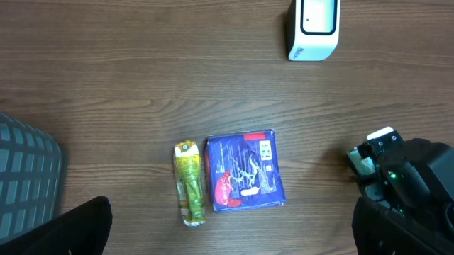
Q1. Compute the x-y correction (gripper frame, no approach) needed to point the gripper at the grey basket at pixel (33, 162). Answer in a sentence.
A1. It's 26.7 centimetres left and 10.8 centimetres down.

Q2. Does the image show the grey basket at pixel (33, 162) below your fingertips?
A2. No.

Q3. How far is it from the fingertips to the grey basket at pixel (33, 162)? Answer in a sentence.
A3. I estimate 34.5 centimetres.

